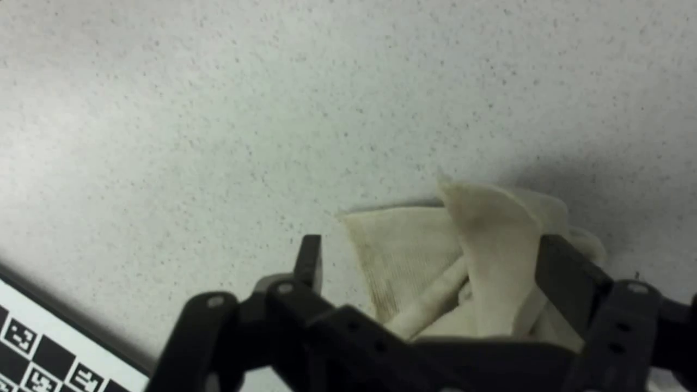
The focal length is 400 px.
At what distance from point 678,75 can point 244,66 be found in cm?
24.8

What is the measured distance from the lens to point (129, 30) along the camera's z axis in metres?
0.247

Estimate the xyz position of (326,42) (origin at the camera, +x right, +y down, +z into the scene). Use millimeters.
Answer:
(-14, -91, 237)

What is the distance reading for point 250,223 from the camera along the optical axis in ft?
0.902

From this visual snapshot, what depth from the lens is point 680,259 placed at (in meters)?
0.249

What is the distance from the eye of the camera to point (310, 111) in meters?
0.249

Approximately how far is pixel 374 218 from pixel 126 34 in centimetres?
19.4

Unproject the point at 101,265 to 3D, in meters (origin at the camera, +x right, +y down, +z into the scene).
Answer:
(-0.185, 0.051, 0.297)

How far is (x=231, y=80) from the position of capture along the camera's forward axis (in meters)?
0.249

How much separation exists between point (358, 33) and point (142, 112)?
0.148 metres

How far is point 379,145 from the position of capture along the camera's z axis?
0.821 feet

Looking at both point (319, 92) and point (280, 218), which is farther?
point (280, 218)

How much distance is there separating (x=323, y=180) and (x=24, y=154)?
210 mm

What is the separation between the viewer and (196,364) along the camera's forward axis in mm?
86

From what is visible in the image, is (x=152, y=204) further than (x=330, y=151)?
Yes

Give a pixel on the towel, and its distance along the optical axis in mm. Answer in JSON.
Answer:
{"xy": [495, 255], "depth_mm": 209}

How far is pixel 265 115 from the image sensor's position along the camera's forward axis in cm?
25.3
